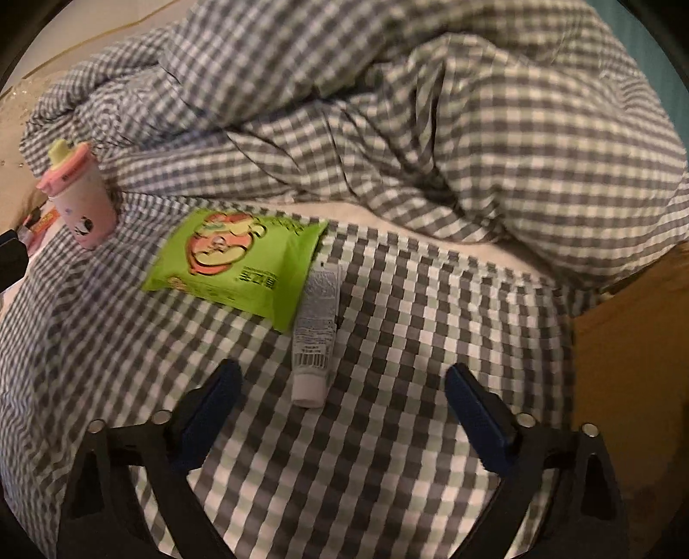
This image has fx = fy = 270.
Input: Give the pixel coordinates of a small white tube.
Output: 315,340
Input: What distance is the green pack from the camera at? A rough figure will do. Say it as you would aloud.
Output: Seventeen centimetres.
